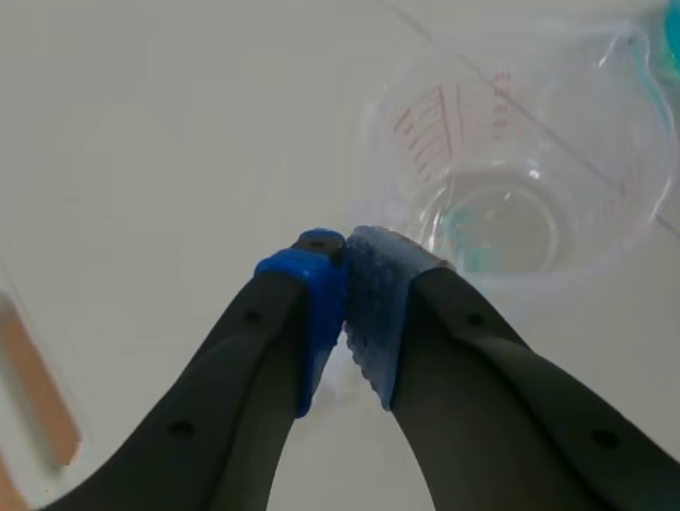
Operator: I need to know if the surface at (487, 369) is closer than 10 cm to the camera.
A: Yes B: No
Robot: A
Operator: Quick one: the surface at (234, 383) nearer the lens than the surface at (12, 322)?
A: No B: Yes
Robot: B
Operator: Please estimate how far the surface at (351, 475) lies from the surface at (234, 383).
A: 18.6 cm B: 80.9 cm C: 38.8 cm D: 168.7 cm
Robot: A
Operator: I'd like to know the distance between the surface at (127, 96) and the surface at (432, 431).
A: 30.3 cm B: 63.1 cm C: 14.6 cm D: 7.0 cm
Robot: A
Operator: I'm checking: the surface at (351, 475) further than 13 cm from the camera?
A: No B: Yes
Robot: B
Operator: Compared with the surface at (377, 507), is the surface at (432, 431) farther from the camera?
A: No B: Yes
Robot: A
